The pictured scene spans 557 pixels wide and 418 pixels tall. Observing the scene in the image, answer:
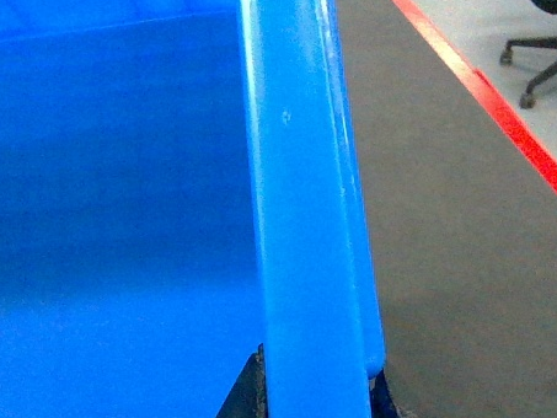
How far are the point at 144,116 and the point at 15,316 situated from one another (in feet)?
0.397

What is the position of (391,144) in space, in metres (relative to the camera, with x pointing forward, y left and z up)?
(0.618, -0.138, 0.078)

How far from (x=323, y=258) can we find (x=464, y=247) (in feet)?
1.440

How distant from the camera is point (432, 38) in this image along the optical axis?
811 mm

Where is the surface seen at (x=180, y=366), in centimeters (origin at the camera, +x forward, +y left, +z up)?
(22.8, 4.7, -7.5)

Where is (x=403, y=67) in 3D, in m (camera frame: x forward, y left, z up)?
(0.751, -0.184, 0.208)

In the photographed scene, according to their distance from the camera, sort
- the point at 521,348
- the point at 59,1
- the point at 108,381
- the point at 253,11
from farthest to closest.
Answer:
the point at 521,348, the point at 59,1, the point at 108,381, the point at 253,11

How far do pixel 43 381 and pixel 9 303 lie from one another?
4.3 cm

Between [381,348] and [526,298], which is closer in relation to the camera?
[381,348]

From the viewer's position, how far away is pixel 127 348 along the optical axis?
0.735 feet

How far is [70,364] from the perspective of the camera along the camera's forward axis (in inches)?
8.81

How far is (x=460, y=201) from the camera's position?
1.739 ft

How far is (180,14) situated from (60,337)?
0.171 metres

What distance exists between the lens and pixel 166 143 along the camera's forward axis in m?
0.267

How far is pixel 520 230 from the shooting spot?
488 millimetres

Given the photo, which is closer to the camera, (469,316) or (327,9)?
(327,9)

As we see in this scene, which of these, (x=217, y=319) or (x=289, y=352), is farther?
(x=217, y=319)

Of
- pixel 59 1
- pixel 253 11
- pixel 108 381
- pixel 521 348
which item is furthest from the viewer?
pixel 521 348

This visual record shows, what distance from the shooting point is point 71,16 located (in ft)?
0.840

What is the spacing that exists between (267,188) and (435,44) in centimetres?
79.9

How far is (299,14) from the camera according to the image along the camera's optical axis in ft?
0.307

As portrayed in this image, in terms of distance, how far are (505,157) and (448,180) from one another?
0.255 ft

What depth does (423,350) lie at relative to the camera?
0.393 metres
